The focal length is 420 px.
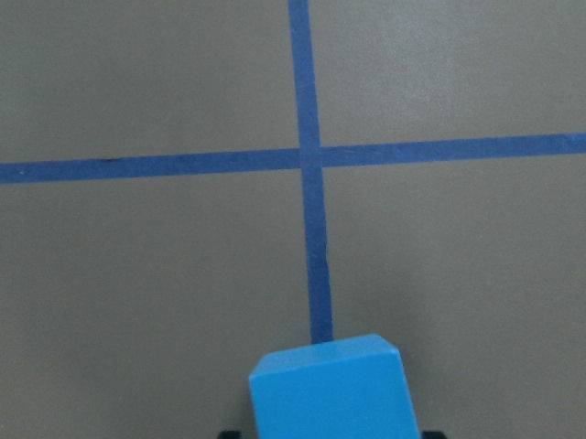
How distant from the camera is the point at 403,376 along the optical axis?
137 millimetres

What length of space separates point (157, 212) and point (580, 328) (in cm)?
19.7

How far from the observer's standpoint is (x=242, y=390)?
0.600ft

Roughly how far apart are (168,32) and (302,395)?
0.179m

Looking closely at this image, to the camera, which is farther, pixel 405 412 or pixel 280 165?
pixel 280 165

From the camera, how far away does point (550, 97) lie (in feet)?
0.665

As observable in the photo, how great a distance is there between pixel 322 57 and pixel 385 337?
13.6cm

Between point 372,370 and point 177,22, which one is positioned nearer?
point 372,370

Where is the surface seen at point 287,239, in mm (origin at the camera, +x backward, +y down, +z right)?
(-193, 10, -2)

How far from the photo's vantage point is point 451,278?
190 mm

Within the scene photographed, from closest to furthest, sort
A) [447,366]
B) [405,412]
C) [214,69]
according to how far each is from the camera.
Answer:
1. [405,412]
2. [447,366]
3. [214,69]

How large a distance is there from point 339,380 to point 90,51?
0.628 feet

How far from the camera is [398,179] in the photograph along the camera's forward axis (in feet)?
0.646

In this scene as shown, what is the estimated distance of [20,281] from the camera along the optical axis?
191 millimetres

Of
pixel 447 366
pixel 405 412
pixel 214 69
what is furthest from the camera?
pixel 214 69

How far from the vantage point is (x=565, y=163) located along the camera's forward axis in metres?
0.197

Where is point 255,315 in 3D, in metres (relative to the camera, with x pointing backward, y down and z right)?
(-0.188, 0.044, -0.017)

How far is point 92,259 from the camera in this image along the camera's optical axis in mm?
192

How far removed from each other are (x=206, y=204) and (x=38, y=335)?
94 mm

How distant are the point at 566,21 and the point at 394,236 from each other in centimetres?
14.0

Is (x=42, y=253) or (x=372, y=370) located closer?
(x=372, y=370)

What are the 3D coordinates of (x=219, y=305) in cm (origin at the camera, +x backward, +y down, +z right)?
(-18.8, 3.9, -3.3)

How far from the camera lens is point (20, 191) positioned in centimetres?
19.7
